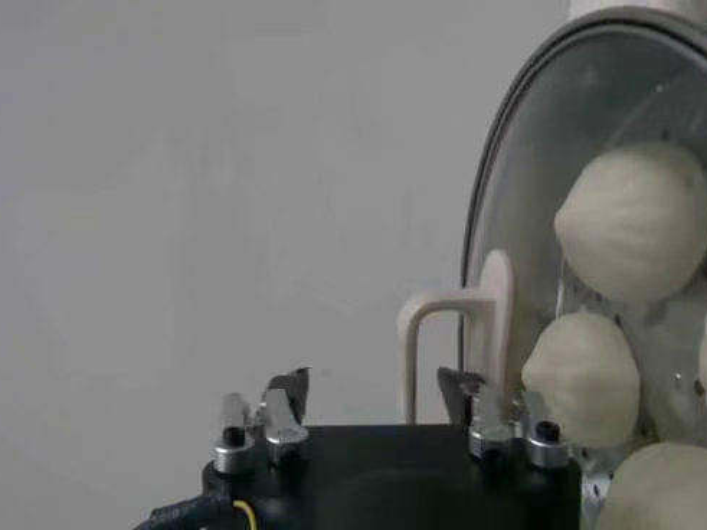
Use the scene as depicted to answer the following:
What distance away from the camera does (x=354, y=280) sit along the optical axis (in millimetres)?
512

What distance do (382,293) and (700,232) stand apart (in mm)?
334

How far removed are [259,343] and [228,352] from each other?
0.035m

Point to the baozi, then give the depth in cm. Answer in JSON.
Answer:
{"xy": [634, 221], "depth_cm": 20.9}

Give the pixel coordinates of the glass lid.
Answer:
[520,187]

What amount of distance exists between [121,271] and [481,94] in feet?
1.407

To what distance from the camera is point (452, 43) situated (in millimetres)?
504

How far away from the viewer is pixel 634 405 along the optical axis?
0.244 metres

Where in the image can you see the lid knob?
[498, 324]

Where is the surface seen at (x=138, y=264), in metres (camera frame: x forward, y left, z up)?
(0.503, 0.229, 0.001)

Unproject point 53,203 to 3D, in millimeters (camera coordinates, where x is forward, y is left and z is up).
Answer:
(496, 317, 65)

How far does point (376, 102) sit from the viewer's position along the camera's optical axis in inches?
19.90

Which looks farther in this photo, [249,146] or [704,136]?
[249,146]

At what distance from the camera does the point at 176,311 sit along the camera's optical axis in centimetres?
50.6

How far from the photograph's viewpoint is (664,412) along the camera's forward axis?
0.769 feet

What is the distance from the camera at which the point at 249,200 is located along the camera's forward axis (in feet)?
1.660

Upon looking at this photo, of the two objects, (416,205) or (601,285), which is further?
(416,205)

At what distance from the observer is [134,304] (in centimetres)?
50.4

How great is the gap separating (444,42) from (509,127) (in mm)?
289

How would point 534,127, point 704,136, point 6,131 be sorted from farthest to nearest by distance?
1. point 6,131
2. point 534,127
3. point 704,136
